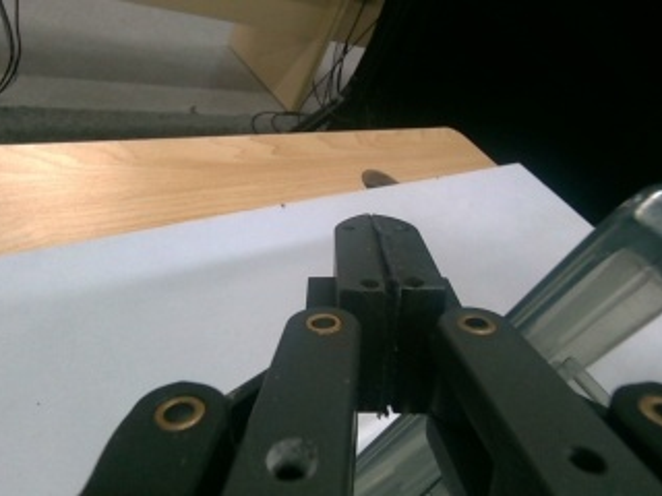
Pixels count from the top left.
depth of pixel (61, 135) 1.261 meters
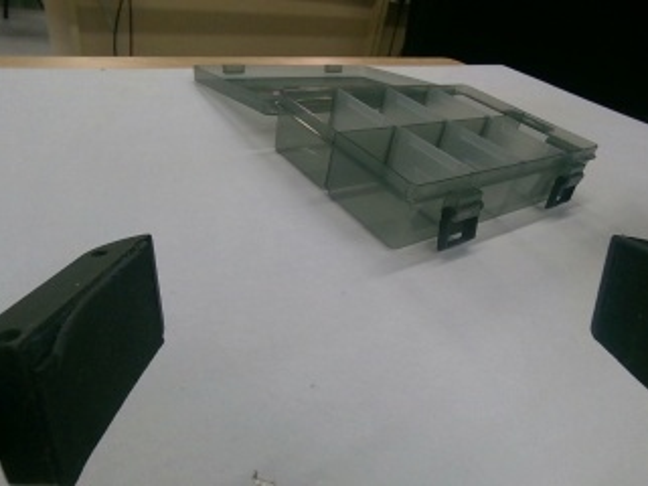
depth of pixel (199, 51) 1.534 meters
